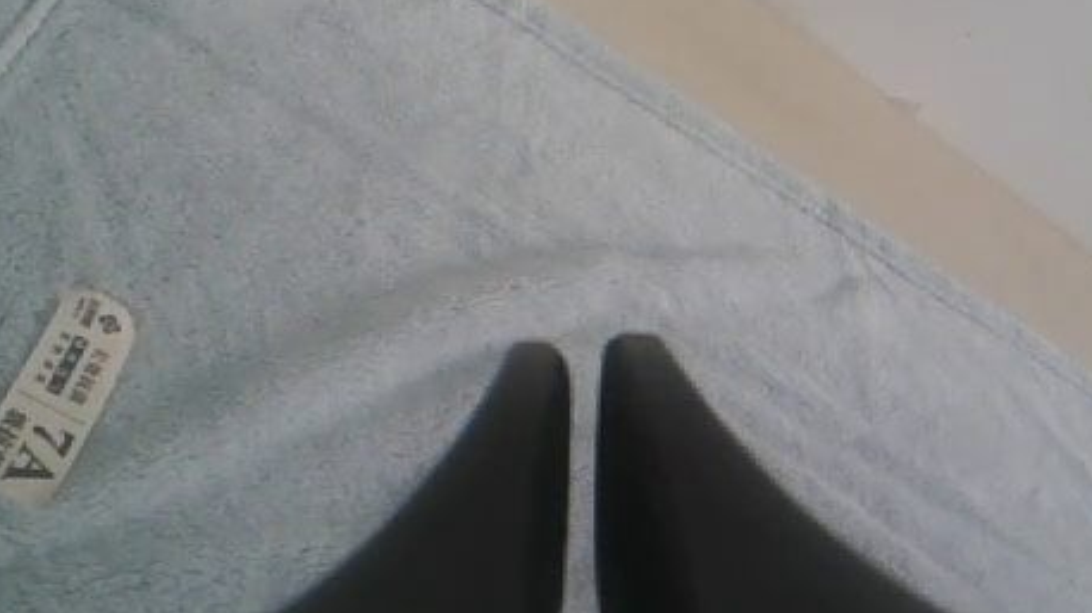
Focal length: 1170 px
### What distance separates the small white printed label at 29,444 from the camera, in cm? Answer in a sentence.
The camera is separated from the small white printed label at 29,444 by 27.4 cm.

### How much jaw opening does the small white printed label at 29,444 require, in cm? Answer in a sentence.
To fit around the small white printed label at 29,444, the fingers should spread 2.0 cm.

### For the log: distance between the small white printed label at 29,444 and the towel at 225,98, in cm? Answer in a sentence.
From the small white printed label at 29,444 to the towel at 225,98 it is 13.6 cm.

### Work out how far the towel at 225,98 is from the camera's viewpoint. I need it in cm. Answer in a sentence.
Along the camera's viewing axis, the towel at 225,98 is 37.8 cm out.

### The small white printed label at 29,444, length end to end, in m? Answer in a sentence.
The estimated length of the small white printed label at 29,444 is 0.058 m.

